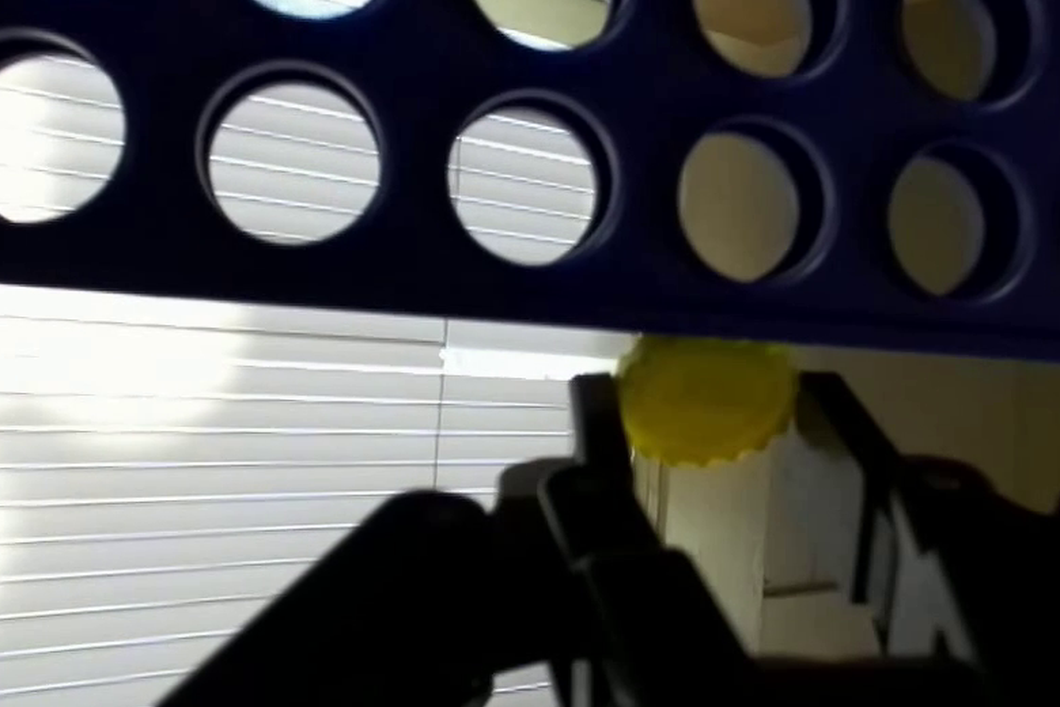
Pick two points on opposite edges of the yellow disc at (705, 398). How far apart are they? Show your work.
Actual size ≈ 2.1 cm
Opposite edges: (702, 464), (709, 339)
Size in the image = √((709 - 702)² + (464 - 339)²) = 125 px
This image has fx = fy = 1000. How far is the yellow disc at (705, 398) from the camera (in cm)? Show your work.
Depth = focal length · actual size / size in the image = 1000 · 2.1 / 125 = 16.8 cm
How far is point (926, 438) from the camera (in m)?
0.964
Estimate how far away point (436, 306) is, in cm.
14.8
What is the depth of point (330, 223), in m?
0.654
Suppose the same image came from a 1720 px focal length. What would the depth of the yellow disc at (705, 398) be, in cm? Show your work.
Depth = focal length · actual size / size in the image = 1720 · 2.1 / 125 = 28.9 cm
